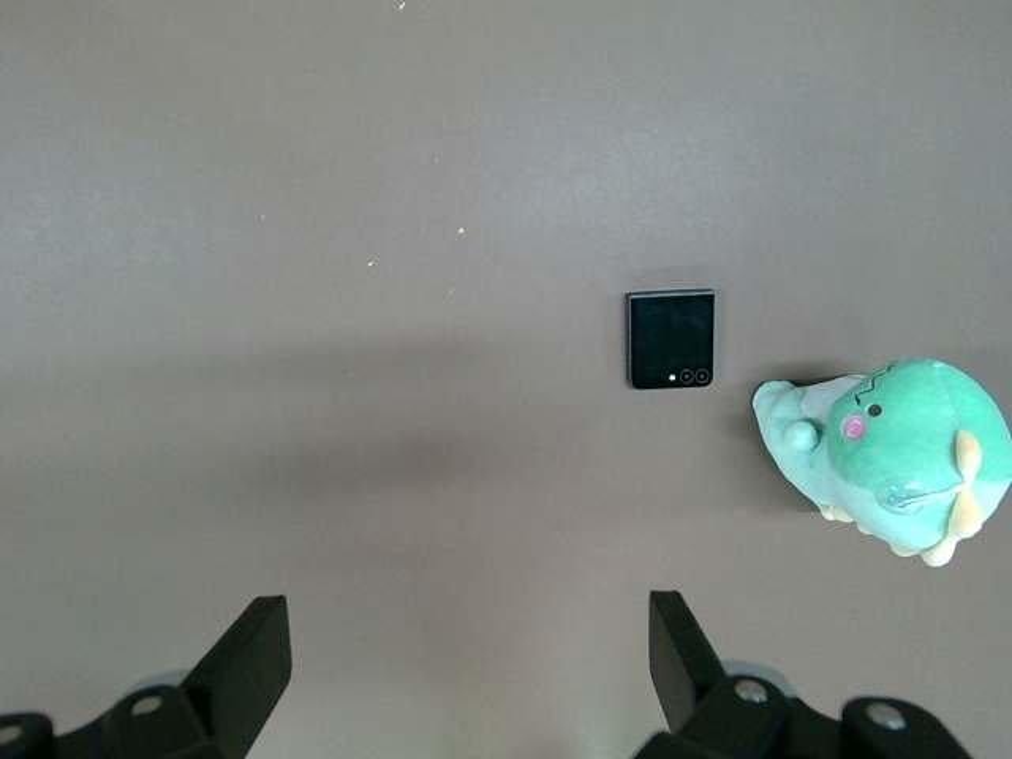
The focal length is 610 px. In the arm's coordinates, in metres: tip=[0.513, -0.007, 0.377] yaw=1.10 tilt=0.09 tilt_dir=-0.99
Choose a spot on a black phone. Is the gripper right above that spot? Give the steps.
Black phone: at (669, 320)
Spot straight below the gripper: (511, 366)
Error right in the image ≈ 0.135 m
Error up in the image ≈ 0.041 m
Image right, in the arm's axes = (cos(yaw), sin(yaw)) = (cos(1.10), sin(1.10)) = (0.454, 0.891)
Image up, in the arm's axes = (-sin(yaw), cos(yaw)) = (-0.891, 0.454)
Move = error right × image right + error up × image up = 0.135 × (0.454, 0.891) + 0.041 × (-0.891, 0.454) = (0.025, 0.139) m
Goal = tip + move = (0.513, -0.007) + (0.025, 0.139) = (0.538, 0.132) m
Distance to move = √(0.025² + 0.139²) = 0.141 m
Lined up (within 0.02 m)? 0.141 ≥ 0.02, so no
